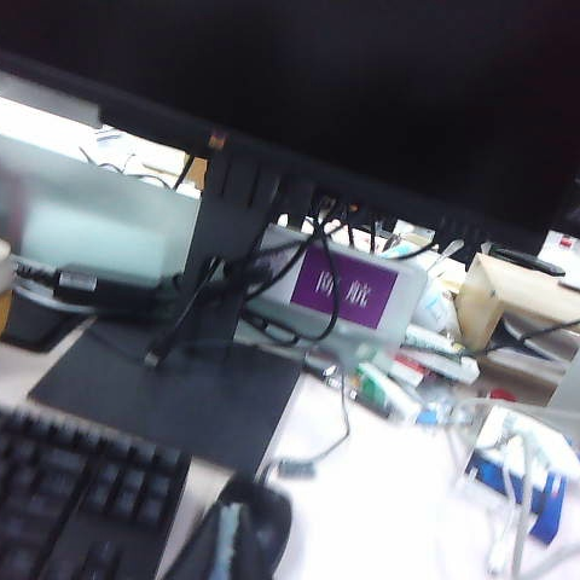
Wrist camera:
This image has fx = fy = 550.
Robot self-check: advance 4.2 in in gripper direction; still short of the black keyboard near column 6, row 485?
Yes.
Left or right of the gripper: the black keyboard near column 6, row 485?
Left.
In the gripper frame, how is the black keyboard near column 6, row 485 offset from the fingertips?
Left 7.2 in, down 8.7 in, forward 7.9 in.
